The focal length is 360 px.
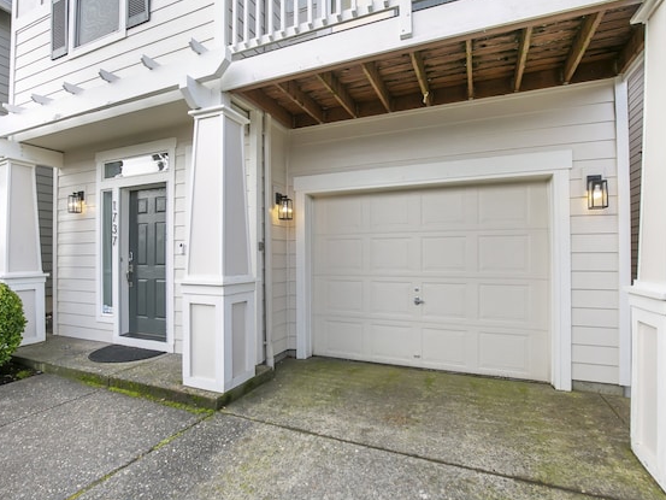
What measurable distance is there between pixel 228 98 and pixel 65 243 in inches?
133

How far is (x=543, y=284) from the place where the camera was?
11.5 ft

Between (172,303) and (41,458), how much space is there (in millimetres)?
2028

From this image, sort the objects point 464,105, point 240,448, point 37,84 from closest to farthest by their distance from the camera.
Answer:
point 240,448 < point 464,105 < point 37,84

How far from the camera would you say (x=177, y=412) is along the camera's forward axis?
8.95ft

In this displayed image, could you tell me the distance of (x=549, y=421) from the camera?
271 cm

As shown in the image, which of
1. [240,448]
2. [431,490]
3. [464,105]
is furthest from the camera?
[464,105]

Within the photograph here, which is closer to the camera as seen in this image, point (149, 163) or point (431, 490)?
point (431, 490)

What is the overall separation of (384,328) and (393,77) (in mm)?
2517

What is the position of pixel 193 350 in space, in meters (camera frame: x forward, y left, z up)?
(2.98, 1.19, -0.85)

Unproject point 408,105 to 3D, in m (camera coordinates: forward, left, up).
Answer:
(3.74, -0.76, 1.48)

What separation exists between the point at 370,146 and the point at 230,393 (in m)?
2.79

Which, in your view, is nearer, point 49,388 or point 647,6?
point 647,6

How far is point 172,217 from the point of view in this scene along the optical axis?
13.2 feet

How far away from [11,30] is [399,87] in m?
5.91

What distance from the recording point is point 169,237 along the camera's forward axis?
4008 millimetres

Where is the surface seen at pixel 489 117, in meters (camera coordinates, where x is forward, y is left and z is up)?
(3.53, -1.48, 1.27)

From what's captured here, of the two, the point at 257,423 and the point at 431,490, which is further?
the point at 257,423

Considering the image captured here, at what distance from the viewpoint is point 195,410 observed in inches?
109

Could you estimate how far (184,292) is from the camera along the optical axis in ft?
9.86

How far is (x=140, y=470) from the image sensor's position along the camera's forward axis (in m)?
2.01

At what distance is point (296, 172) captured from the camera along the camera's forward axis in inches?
164

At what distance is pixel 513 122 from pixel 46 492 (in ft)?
14.3
